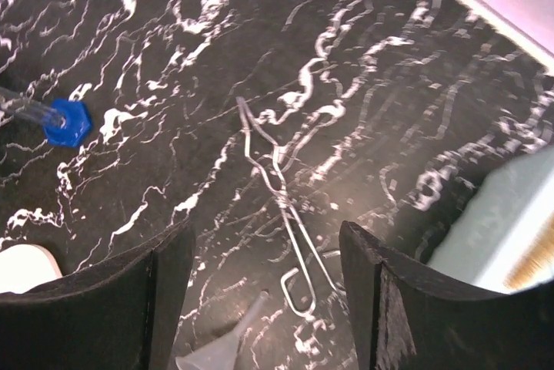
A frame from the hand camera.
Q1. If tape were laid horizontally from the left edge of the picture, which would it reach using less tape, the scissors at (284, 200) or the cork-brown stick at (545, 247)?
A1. the scissors

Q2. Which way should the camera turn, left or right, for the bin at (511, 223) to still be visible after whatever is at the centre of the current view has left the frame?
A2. right

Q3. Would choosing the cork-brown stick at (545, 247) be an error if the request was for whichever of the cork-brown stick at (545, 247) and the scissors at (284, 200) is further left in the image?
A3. yes

